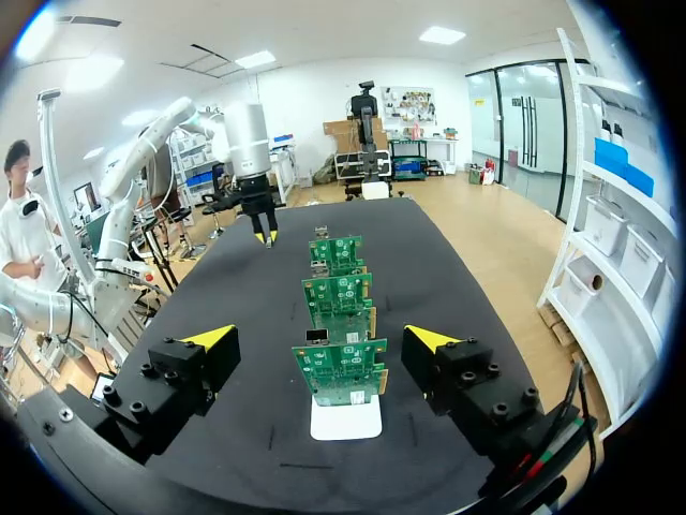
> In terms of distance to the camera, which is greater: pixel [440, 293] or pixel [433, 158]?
pixel [433, 158]
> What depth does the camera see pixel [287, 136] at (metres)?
3.38 metres
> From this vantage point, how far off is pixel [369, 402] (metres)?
0.19 metres
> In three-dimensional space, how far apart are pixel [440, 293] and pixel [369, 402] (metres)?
0.24 metres
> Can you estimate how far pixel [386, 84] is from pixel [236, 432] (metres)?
4.53 metres
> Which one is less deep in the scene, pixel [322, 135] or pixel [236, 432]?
pixel [236, 432]
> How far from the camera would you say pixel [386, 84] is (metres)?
3.18 metres
